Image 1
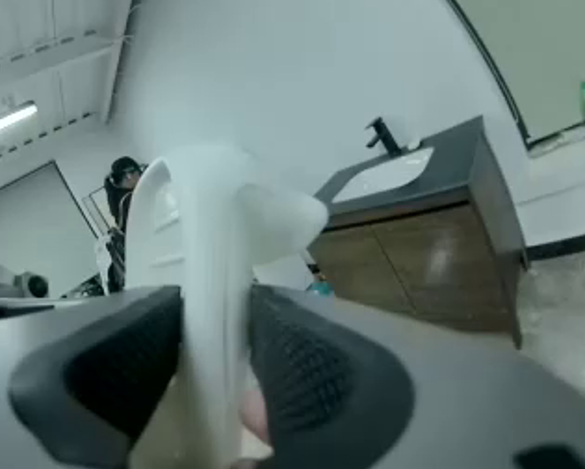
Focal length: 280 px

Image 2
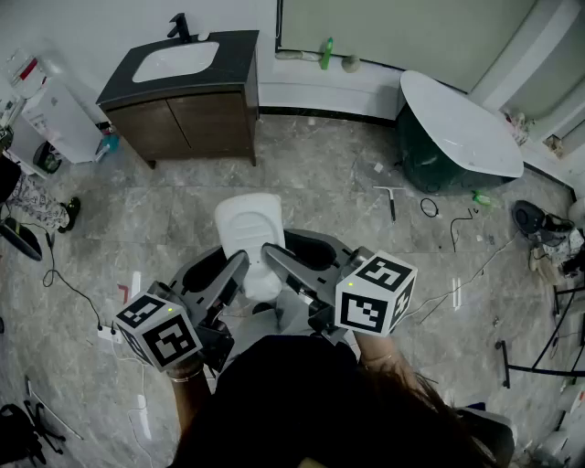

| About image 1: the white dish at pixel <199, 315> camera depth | 0.1m. |
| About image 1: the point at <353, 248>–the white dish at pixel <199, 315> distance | 1.1m. |
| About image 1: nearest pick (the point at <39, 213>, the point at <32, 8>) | The point at <32, 8>. |
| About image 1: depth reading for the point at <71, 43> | 1.5m. |
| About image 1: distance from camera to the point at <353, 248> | 1.2m. |
